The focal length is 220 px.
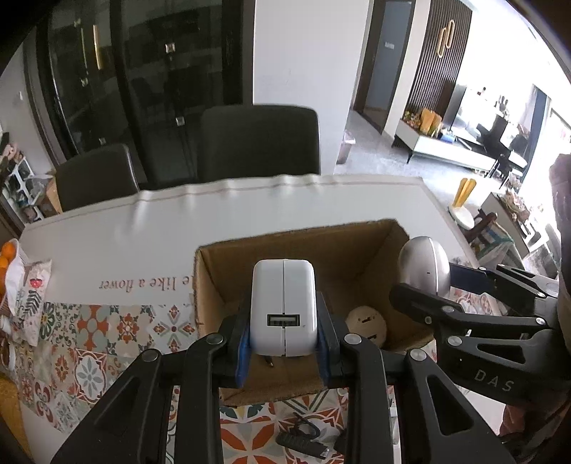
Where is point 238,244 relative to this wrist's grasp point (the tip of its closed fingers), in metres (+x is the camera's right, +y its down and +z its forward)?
(-0.043, -0.033, 0.082)

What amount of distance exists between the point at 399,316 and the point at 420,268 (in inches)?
6.65

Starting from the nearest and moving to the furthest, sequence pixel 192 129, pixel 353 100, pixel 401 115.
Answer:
pixel 192 129 < pixel 401 115 < pixel 353 100

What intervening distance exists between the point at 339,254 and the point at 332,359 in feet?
0.686

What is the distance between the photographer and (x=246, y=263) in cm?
24.1

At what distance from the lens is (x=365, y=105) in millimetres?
2907

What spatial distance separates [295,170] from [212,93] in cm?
88.5

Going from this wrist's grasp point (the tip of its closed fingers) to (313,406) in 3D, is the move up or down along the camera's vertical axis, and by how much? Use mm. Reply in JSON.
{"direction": "down", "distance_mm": 194}

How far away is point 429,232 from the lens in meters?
0.452

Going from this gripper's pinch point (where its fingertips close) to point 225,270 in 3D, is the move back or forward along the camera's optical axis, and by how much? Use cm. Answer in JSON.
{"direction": "forward", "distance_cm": 11.0}

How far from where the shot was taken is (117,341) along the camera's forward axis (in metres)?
0.265

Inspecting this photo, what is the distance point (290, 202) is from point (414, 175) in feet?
6.878

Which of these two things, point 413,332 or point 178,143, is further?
point 178,143

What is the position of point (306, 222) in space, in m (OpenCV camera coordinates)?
(0.047, -0.040, 0.441)

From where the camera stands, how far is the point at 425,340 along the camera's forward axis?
16.7cm

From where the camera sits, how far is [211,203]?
1.499ft

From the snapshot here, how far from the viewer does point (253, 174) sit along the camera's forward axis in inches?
25.77

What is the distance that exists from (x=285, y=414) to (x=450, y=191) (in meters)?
2.614

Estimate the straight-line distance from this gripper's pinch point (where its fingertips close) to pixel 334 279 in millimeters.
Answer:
221

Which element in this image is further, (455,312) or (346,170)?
(346,170)

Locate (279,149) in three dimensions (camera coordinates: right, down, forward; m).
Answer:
(-0.011, -0.285, 0.626)

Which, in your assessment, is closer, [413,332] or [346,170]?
[413,332]

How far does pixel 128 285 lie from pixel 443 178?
286.7 centimetres

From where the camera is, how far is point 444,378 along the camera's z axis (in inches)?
1.92

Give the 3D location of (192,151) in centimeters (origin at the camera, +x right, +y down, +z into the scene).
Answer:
(-62.8, -63.1, 133.5)

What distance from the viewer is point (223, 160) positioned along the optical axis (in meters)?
0.620

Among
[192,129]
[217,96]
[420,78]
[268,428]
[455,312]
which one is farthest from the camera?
[420,78]
